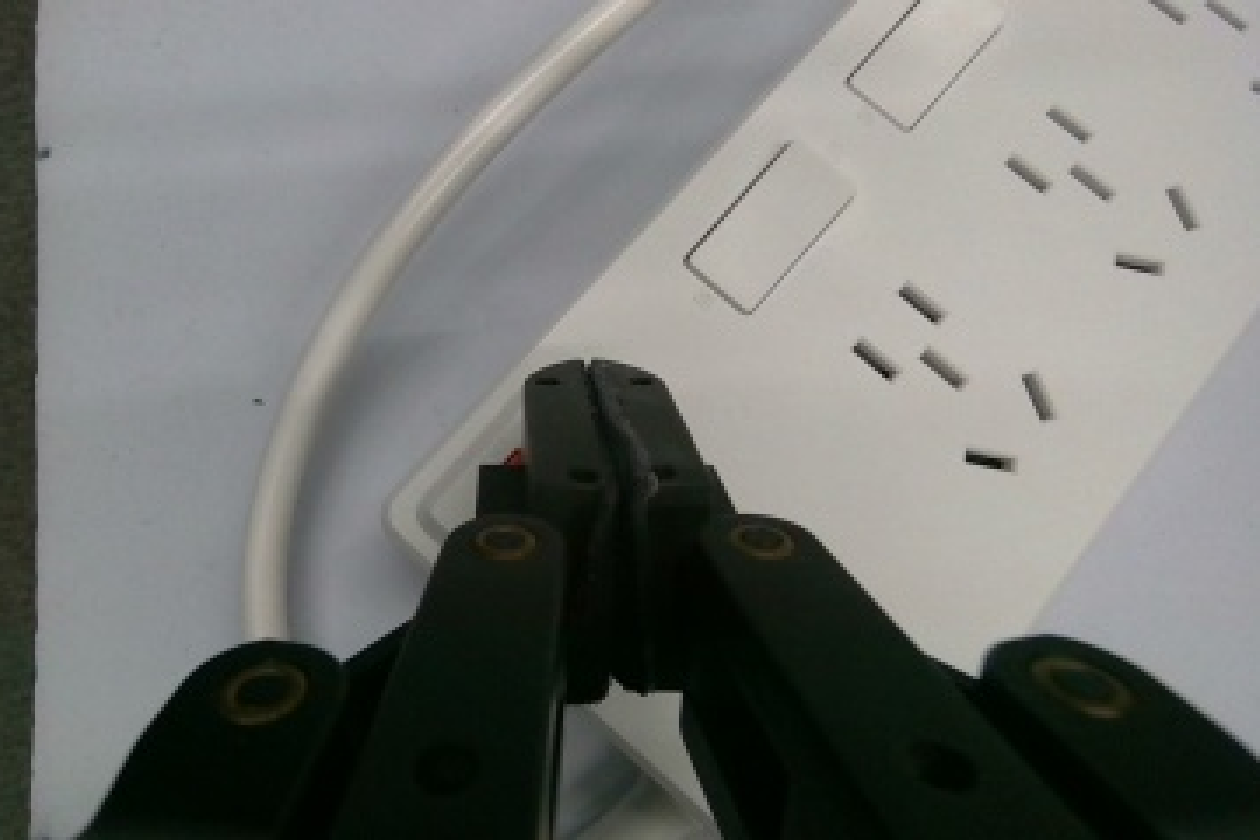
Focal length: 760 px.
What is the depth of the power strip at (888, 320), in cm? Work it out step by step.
True span ≈ 8.4 cm
Opposite edges: (714, 158), (1104, 520)
Apparent span = sqrt((1104 - 714)^2 + (520 - 158)^2) = 532 px
Distance = focal length * true span / apparent span = 760 * 8.4 / 532 = 12.0 cm
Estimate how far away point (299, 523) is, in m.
0.136
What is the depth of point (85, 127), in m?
0.148
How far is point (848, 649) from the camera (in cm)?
6.0
